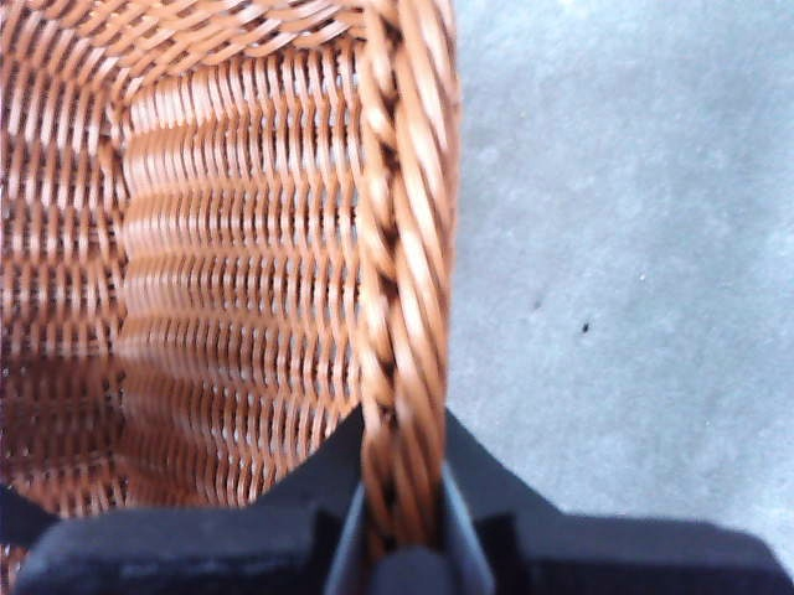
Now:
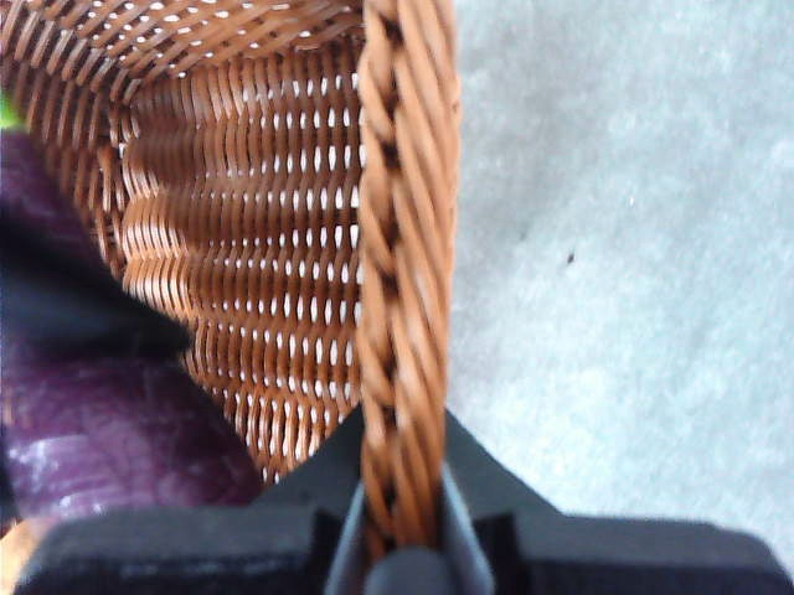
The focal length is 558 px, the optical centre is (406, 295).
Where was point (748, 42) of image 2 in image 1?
[740, 145]
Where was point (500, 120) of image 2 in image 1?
[511, 195]
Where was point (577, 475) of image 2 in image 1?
hidden
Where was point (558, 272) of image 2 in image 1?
[574, 340]
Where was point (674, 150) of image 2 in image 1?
[679, 234]
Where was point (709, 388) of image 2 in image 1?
[722, 452]
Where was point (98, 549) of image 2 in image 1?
on the gripper
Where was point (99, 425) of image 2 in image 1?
hidden
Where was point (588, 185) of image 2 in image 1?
[600, 260]
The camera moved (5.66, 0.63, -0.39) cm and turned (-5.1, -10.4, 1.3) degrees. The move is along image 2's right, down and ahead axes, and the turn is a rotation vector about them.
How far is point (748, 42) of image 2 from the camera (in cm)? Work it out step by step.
In image 1: (740, 145)
Lens distortion: small
Without the rotation = (740, 145) rotated by (5.1, 10.4, -1.3) degrees = (906, 54)
Disparity in x = 906 - 748 = 158 px
Pixels from centre = 906 - 406 = 500 px
Depth = (focal length × move right - pixels from centre × move ahead) / disparity = (558 × 5.66 - 500 × (-0.39)) / 158 = (3158.28 - (-195)) / 158 = 3353.28 / 158 = 21.2 cm
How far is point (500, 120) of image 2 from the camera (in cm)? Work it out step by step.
In image 1: (511, 195)
Lens distortion: small
Without the rotation = (511, 195) rotated by (5.1, 10.4, -1.3) degrees = (621, 132)
Disparity in x = 621 - 500 = 121 px
Pixels from centre = 621 - 406 = 215 px
Depth = (focal length × move right - pixels from centre × move ahead) / disparity = (558 × 5.66 - 215 × (-0.39)) / 121 = (3158.28 - (-83.85)) / 121 = 3242.13 / 121 = 26.8 cm
